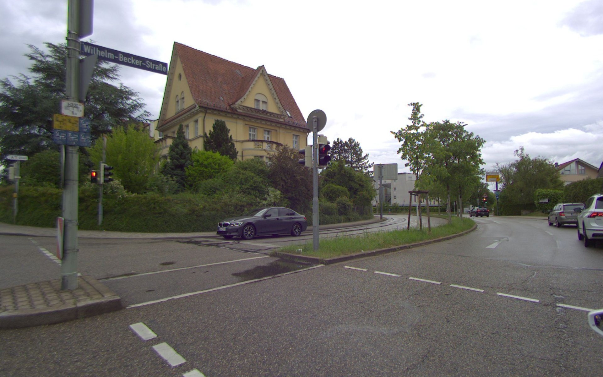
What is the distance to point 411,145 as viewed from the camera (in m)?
12.5

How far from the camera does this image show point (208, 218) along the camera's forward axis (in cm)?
1701

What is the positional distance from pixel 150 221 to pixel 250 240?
7.20 m

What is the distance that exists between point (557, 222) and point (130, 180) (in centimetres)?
2700

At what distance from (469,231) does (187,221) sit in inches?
557

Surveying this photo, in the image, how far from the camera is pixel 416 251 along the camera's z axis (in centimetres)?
830

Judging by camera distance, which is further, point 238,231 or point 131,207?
point 131,207

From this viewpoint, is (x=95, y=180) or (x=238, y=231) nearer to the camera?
(x=238, y=231)

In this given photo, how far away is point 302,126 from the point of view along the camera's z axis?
3741 centimetres

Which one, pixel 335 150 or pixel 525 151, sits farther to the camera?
pixel 335 150

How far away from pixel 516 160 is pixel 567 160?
4369 centimetres

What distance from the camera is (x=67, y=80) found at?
4.39m

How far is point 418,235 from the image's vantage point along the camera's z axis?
11.0 meters

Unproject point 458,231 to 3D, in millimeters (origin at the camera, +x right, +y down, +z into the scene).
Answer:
(7303, 1863, 14642)

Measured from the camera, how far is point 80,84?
4452 mm

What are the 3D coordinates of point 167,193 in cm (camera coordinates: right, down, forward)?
(-700, 11, 1587)

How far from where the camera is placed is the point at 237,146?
3155 cm

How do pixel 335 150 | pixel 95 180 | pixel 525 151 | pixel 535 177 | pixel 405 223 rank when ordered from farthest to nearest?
pixel 335 150, pixel 525 151, pixel 535 177, pixel 95 180, pixel 405 223

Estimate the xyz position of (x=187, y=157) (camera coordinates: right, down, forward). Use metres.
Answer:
(-8.71, -2.36, 23.09)

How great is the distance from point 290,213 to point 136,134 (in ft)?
39.7

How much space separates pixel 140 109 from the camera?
2953cm

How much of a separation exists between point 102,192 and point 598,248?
62.7ft

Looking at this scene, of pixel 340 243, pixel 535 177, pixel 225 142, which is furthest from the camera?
pixel 535 177
